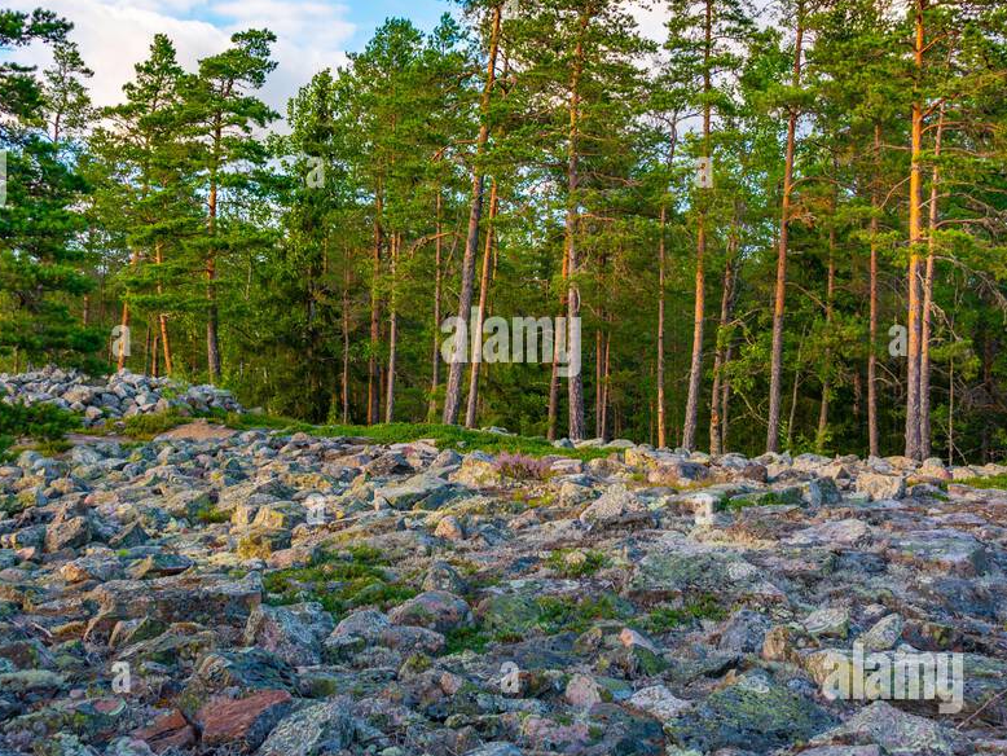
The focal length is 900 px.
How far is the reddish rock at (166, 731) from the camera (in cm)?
493.0
